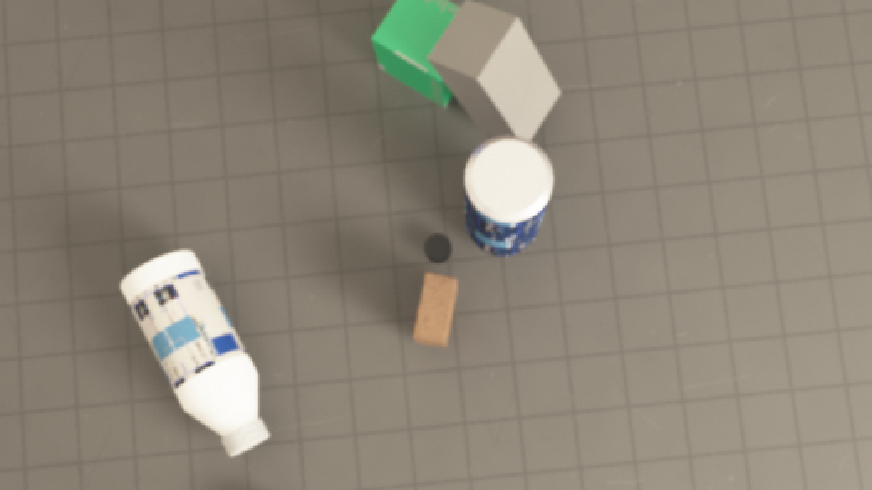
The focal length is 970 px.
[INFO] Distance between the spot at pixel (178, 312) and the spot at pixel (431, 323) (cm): 17
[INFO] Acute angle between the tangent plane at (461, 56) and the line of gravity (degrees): 63
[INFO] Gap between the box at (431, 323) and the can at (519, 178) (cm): 3
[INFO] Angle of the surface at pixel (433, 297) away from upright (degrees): 90
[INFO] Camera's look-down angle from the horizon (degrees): 80
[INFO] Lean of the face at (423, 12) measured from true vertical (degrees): 90
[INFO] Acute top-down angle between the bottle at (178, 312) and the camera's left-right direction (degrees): 61
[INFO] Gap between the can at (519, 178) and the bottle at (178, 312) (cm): 18
